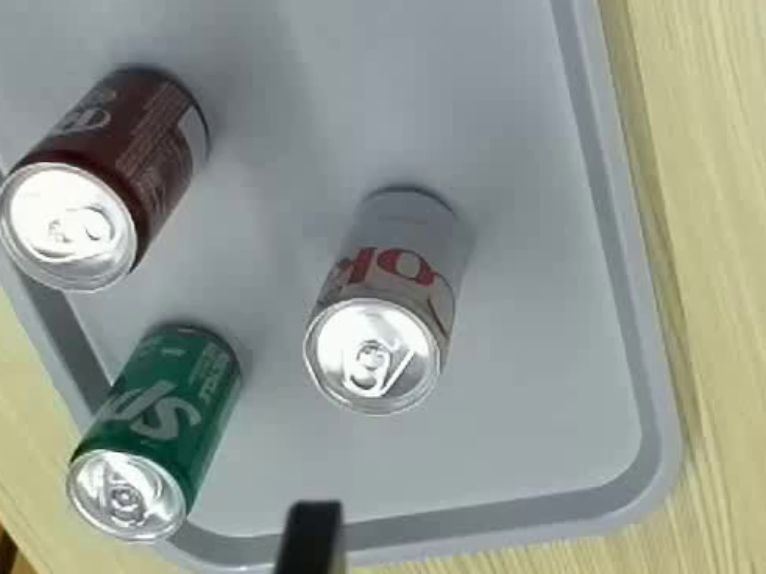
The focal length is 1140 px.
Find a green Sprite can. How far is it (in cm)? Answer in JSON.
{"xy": [139, 465], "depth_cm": 49.2}
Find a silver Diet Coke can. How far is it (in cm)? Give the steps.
Position in the image: (383, 320)
Endpoints: (328, 276), (451, 326)
Apparent size = sqrt((451 - 328)^2 + (326 - 276)^2) = 133 px
True size: about 5.3 cm
Distance from the camera = focal length * true size / apparent size = 1140 * 5.3 / 133 = 45.4 cm
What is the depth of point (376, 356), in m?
0.448
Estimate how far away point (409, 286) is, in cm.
44.6
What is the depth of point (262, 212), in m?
0.533
